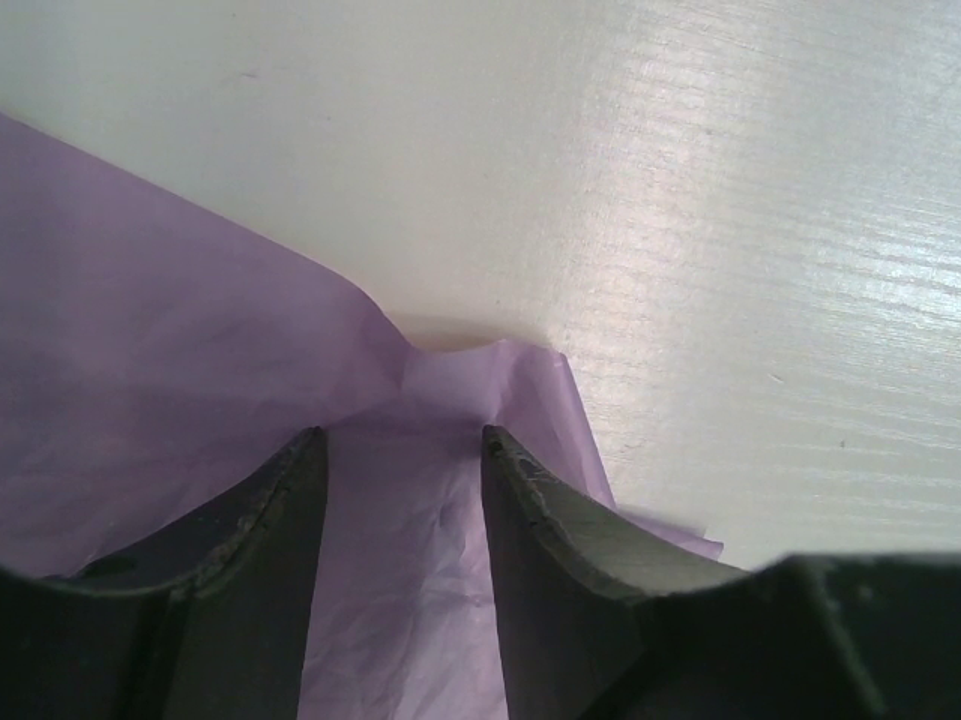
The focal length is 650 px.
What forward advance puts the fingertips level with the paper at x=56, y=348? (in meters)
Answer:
Roughly 0.008 meters
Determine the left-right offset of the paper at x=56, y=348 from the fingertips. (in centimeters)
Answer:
7.3 centimeters to the left
